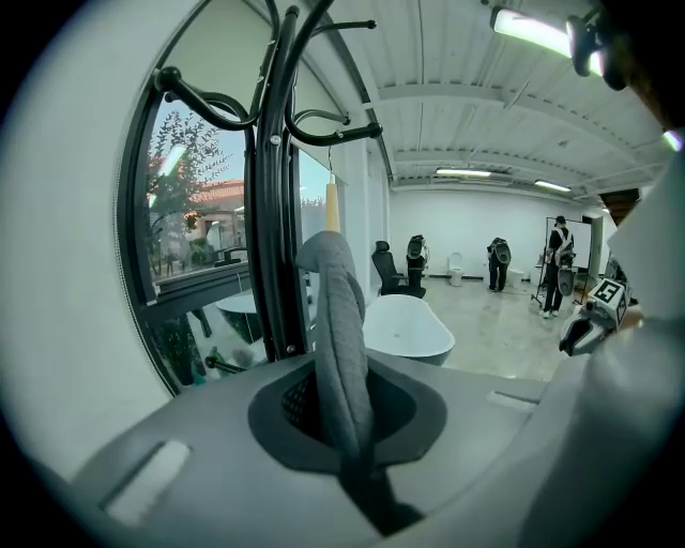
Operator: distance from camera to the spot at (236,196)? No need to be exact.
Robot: roughly 23 inches
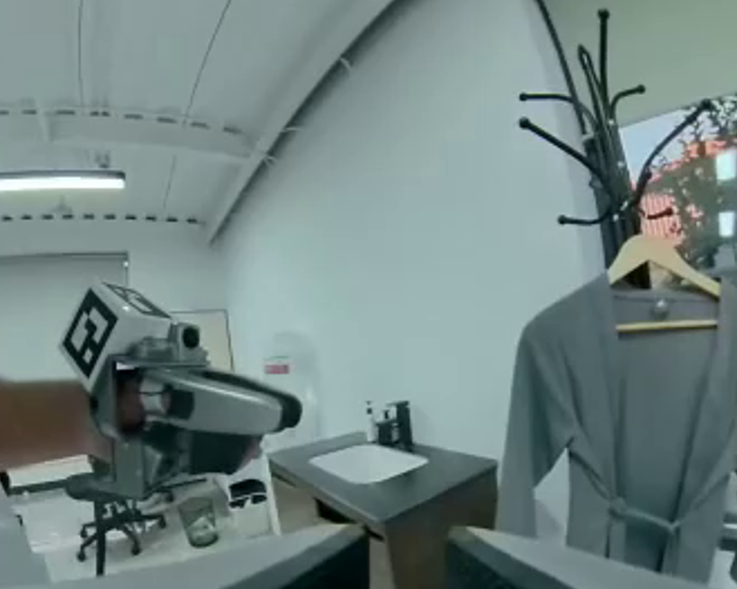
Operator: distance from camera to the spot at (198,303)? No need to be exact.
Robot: roughly 140 inches
